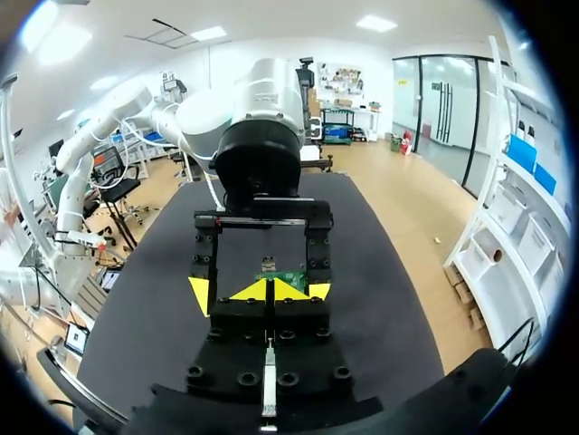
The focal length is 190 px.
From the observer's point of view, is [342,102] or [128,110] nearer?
[128,110]

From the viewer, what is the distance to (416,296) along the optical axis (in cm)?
26.5

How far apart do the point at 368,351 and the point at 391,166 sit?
304.6 cm

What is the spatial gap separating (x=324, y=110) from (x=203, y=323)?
4.030m

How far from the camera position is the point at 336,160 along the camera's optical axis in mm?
2823

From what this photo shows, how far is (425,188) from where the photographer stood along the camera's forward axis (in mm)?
2019

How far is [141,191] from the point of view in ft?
8.401

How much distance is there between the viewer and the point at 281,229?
0.468 m

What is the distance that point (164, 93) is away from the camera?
9.940 ft

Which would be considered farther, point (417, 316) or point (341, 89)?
point (341, 89)

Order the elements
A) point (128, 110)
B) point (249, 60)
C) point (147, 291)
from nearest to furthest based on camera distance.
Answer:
point (147, 291) < point (128, 110) < point (249, 60)

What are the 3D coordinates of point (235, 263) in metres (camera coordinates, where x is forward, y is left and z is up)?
(0.389, 0.089, -0.110)

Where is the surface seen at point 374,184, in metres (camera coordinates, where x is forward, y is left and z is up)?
(2.140, -1.203, 0.334)

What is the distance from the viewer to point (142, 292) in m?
0.316

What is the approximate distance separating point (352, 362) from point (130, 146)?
430.3 cm

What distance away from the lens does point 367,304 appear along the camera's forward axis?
0.919ft

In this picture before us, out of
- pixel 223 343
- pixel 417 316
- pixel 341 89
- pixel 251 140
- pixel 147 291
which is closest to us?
pixel 223 343

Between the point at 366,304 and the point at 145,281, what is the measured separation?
1.530ft

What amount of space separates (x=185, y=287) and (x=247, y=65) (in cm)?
413.8

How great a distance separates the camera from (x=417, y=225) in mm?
1467

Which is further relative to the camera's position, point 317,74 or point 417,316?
point 317,74

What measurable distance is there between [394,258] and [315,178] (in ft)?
1.354

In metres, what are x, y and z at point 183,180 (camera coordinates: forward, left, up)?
(2.674, 1.459, 0.472)
